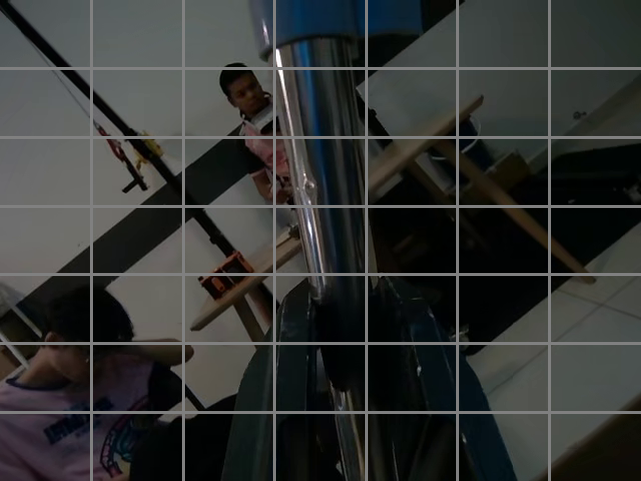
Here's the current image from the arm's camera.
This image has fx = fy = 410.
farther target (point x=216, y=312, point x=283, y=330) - Point x=216, y=312
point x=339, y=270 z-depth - 9.0 centimetres
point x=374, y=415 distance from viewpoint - 9.9 centimetres
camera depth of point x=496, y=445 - 6.2 centimetres
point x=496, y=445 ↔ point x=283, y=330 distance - 4.1 centimetres
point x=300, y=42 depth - 8.0 centimetres
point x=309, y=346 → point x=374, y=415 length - 3.4 centimetres
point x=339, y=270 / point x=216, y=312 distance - 110.0 centimetres
